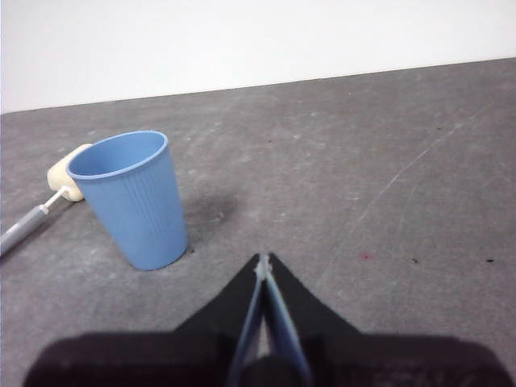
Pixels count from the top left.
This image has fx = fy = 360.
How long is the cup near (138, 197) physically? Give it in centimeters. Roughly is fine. 12 cm
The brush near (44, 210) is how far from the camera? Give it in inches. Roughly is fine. 16 in
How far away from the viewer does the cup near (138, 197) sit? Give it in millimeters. 277 mm
